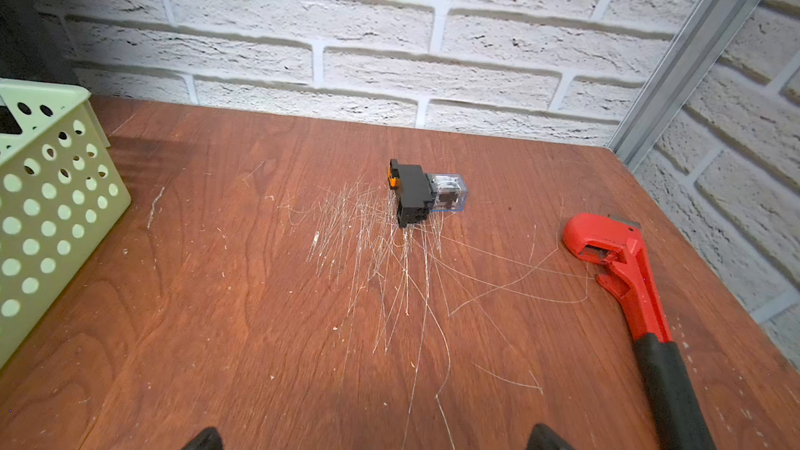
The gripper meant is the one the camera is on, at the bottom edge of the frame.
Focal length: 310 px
camera view, up or down, to get the fingers pointed at the pale green perforated bin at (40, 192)
A: up
B: down
Answer: A
From the wrist camera, does the pale green perforated bin show up left or right of the gripper?
A: left
B: right
Answer: A
would 6 cm of forward travel leave the gripper short of the pale green perforated bin
A: No
B: Yes
Answer: B
